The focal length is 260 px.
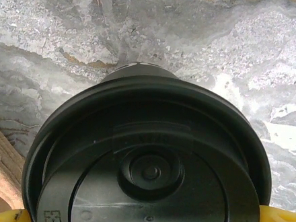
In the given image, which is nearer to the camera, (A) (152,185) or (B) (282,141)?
(A) (152,185)

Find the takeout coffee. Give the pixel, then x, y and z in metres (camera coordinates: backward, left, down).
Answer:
(149, 182), at (-0.078, 0.000, 0.021)

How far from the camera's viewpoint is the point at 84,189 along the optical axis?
77mm

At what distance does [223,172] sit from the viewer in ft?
0.252

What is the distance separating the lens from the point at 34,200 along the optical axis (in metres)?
0.089

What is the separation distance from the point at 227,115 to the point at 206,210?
0.100 ft

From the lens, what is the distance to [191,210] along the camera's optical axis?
81 mm

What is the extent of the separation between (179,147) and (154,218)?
0.026m

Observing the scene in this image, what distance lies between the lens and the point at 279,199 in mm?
236

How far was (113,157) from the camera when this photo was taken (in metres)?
0.074

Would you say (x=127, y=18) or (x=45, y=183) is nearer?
(x=45, y=183)

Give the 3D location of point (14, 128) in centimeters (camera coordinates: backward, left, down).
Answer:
(-19.6, 10.2, 1.3)

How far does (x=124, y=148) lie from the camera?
0.238 feet

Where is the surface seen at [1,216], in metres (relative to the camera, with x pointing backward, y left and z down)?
(-0.080, 0.047, 0.034)

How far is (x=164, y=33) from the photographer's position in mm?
179

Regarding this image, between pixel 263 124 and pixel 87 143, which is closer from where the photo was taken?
pixel 87 143

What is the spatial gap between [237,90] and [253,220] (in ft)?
0.418

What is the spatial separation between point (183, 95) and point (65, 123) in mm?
38
